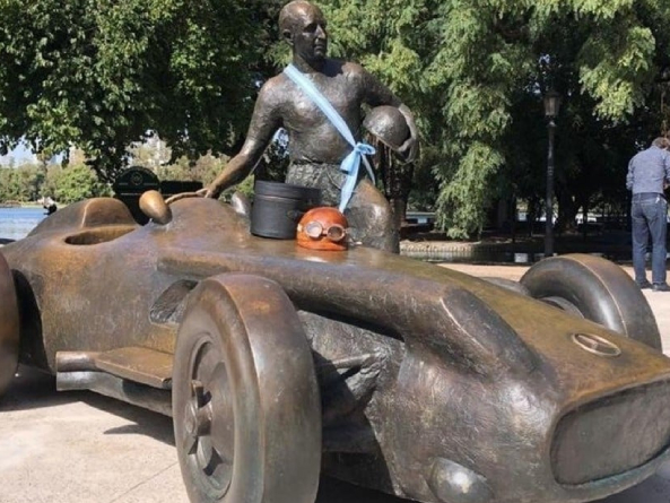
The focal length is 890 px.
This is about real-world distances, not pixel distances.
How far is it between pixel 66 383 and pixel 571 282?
2.22 m

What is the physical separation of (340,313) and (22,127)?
1592cm

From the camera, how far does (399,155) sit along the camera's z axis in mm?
4811

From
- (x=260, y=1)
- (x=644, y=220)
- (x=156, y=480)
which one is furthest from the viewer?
(x=260, y=1)

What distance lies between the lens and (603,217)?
41468 mm

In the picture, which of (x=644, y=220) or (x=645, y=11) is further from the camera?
(x=645, y=11)

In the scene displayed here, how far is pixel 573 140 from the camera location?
859 inches

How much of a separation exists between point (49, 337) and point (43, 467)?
93 cm

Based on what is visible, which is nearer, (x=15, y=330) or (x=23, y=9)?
(x=15, y=330)

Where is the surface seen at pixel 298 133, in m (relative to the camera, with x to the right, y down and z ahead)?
(-0.20, -0.63, 4.82)

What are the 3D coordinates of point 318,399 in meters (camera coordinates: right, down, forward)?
(-0.05, 0.44, 2.64)

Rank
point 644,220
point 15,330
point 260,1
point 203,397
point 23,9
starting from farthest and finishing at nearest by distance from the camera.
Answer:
point 260,1 → point 23,9 → point 644,220 → point 15,330 → point 203,397

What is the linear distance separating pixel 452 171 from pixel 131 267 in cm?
1267

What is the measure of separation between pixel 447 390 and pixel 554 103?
45.1 feet

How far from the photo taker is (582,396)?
8.65 ft

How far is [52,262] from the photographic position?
4532 millimetres

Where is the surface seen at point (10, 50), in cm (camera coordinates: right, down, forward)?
(-594, -368, 1620)

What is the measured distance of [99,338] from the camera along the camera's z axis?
162 inches

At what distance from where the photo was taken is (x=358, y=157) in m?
4.69

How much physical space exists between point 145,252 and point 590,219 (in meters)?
55.8

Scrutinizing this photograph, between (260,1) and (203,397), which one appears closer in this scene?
(203,397)

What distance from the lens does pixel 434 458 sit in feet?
9.14

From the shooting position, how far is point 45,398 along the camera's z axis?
4941mm
